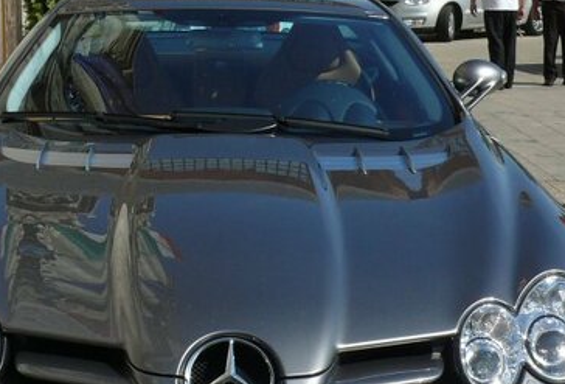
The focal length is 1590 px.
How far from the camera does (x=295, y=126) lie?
5.00 metres

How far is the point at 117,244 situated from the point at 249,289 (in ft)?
1.38

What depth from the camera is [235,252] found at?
3807 millimetres

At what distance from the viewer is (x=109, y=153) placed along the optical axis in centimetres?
459

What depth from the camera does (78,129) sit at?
16.2 feet

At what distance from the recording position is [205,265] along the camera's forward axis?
12.3 ft

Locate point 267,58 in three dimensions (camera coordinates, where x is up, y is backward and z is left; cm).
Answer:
(45, -541, 5)

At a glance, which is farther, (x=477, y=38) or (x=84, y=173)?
(x=477, y=38)

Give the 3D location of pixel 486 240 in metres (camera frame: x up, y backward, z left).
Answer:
(-0.12, -4.01, -0.51)

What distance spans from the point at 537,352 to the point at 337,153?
3.54ft

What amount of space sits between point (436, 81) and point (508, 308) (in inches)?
69.3

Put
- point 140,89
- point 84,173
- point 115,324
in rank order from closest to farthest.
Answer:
point 115,324
point 84,173
point 140,89

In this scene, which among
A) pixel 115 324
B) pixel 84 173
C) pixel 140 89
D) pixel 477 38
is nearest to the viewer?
pixel 115 324

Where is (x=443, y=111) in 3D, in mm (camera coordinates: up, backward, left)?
(262, -5203, -522)

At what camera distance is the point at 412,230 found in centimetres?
402

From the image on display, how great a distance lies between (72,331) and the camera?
3580 mm

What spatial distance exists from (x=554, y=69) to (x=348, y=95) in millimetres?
13176

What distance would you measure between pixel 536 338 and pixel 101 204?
1.18 meters

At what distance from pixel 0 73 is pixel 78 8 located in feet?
1.62

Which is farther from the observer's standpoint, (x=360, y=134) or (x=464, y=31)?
(x=464, y=31)

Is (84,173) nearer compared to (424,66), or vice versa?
(84,173)

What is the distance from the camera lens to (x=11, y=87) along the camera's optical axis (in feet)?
17.6

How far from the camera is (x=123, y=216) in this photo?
404 centimetres
